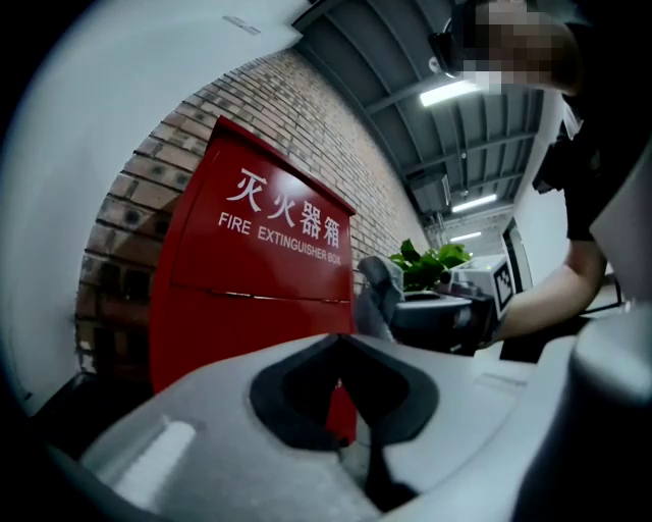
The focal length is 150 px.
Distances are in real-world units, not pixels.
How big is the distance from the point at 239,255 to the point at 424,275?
56.1 cm

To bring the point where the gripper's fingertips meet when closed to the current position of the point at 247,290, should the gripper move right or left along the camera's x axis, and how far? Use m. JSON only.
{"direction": "left", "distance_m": 0.105}

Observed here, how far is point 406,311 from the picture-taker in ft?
0.439

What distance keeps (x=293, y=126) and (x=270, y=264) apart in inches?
29.65

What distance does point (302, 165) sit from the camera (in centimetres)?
58.8

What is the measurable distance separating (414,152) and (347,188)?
2.450 m

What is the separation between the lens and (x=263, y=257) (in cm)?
19.0

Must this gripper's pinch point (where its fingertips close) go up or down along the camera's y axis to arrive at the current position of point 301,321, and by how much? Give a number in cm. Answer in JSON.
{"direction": "down", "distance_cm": 3.8}

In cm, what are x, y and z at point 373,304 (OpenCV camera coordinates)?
(3.9, 4.1, 13.4)

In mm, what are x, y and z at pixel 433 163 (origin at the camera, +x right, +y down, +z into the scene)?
(1853, -1716, 2192)

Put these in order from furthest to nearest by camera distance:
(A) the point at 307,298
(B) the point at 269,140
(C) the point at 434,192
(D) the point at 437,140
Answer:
(C) the point at 434,192 → (D) the point at 437,140 → (B) the point at 269,140 → (A) the point at 307,298

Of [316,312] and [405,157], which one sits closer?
[316,312]

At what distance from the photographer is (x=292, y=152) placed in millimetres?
559

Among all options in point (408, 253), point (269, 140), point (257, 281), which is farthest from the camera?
point (408, 253)

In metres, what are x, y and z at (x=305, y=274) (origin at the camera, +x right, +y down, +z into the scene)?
(-0.039, 0.024, 0.240)

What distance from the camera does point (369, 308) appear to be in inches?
5.26

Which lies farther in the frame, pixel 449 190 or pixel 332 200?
pixel 449 190

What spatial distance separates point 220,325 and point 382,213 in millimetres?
1337

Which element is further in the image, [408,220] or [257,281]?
[408,220]

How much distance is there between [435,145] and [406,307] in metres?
3.274

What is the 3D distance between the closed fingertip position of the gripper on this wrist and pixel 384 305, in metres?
0.049

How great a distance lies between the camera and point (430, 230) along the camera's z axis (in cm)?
358.5

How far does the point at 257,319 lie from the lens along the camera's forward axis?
0.549ft

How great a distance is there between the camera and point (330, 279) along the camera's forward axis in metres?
0.285

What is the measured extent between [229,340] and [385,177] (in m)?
2.036

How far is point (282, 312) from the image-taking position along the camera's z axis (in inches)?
7.74

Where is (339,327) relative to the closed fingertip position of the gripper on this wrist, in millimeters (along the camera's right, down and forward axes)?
(11, 76, 167)
